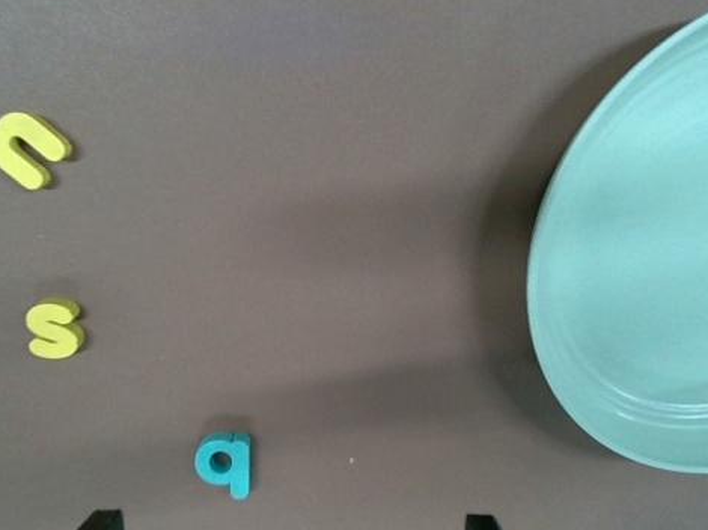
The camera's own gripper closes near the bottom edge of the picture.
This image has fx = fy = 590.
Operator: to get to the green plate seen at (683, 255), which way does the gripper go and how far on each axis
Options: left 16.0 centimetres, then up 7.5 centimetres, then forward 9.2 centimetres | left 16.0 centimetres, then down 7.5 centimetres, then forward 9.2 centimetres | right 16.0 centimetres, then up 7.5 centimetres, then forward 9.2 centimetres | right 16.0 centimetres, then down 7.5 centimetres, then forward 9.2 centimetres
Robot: right 16.0 centimetres, then up 7.5 centimetres, then forward 9.2 centimetres
